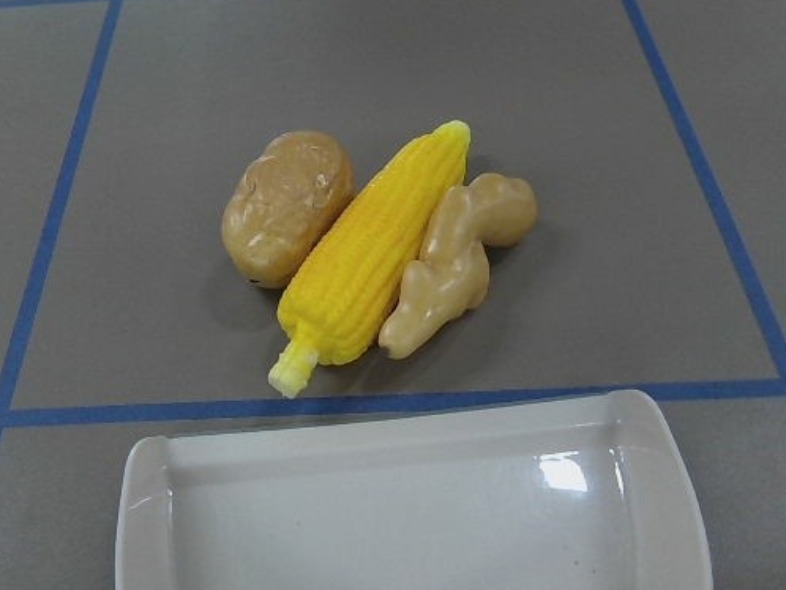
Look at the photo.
- How wide does the hand have to open to take the corn at <335, 306>, in centimeters? Reply in plain English.
- To grasp the corn at <335, 306>, the gripper must open about 4.2 centimeters.
- Which is closest to the camera between the ginger root at <493, 212> and the white base plate at <479, 571>? Reply in plain English.
- Checking the ginger root at <493, 212> against the white base plate at <479, 571>, the one with less depth is the white base plate.
- camera to the corn at <335, 306> distance pls
Report lengths in centimeters. Reply in plain English.
- The corn at <335, 306> has a depth from the camera of 34.4 centimeters.
